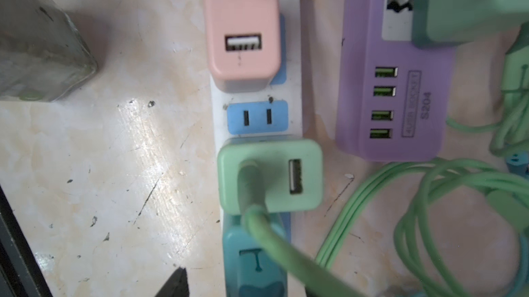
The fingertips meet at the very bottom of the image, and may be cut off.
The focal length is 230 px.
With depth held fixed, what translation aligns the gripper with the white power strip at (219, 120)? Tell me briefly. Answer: Just 0.5 inches left and 1.7 inches up.
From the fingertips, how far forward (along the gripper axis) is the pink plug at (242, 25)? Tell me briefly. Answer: Close to 1.0 inches.
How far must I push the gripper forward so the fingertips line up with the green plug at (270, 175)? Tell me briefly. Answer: Estimated 0.4 inches.
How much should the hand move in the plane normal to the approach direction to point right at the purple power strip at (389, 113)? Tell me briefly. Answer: Approximately 3.2 inches right and 1.8 inches up.
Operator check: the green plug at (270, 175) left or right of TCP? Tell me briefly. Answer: Right, as far as I can tell.
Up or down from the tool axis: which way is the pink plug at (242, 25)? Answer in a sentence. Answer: For pointing at the pink plug at (242, 25), the required vertical shift in the gripper's frame is up.
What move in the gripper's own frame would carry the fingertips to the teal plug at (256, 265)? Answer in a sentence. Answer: 0.2 inches right, 0.8 inches up and 0.3 inches back to get there.
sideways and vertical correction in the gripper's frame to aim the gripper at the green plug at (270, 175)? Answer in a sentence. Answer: Aligning the claw with the green plug at (270, 175) in the end effector's frame takes 0.4 inches right and 1.6 inches up.
